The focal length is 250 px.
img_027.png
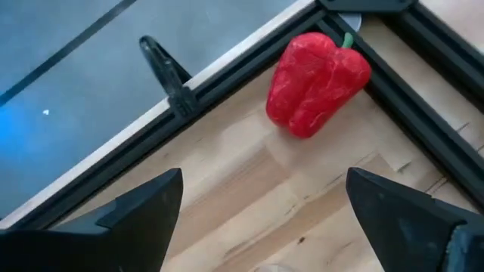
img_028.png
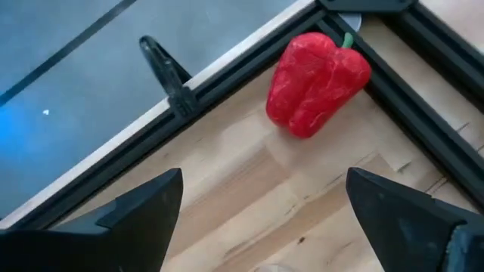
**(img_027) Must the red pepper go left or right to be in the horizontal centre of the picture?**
left

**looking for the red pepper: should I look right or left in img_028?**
right

